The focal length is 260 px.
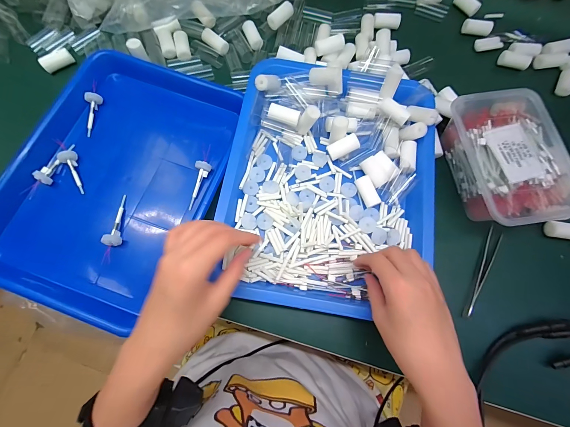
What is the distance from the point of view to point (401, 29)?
45.1 cm

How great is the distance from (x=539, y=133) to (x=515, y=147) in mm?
48

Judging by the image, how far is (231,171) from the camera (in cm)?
33.4

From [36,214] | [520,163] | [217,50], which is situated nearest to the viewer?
[520,163]

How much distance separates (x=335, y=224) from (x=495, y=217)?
0.177 metres

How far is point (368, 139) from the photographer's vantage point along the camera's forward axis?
1.204 feet

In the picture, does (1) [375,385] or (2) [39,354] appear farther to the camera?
(2) [39,354]

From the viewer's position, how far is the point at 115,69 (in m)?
0.393

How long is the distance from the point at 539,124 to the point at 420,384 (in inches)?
13.66

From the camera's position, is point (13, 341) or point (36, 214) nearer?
point (36, 214)

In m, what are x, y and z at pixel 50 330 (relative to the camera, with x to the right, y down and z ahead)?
(-0.877, 0.439, 0.989)

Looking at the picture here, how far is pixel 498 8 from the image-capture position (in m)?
0.466

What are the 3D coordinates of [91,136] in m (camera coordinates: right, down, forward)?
(-0.274, -0.109, 0.375)

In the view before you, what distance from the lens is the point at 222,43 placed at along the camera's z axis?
0.407 meters

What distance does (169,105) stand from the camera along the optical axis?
0.450 metres

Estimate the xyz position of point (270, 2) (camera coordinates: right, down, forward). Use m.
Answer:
(-0.022, -0.330, 0.414)

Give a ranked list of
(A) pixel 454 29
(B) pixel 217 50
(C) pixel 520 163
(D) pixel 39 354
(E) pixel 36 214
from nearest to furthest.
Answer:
(C) pixel 520 163, (E) pixel 36 214, (B) pixel 217 50, (A) pixel 454 29, (D) pixel 39 354

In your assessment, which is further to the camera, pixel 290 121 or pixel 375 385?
pixel 375 385

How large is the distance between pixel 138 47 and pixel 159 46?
0.034 m

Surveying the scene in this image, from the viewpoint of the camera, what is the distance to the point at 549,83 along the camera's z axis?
0.423 meters

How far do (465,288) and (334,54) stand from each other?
38.2 cm

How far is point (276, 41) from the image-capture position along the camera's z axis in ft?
1.360

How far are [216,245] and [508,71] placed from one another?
53.9 centimetres
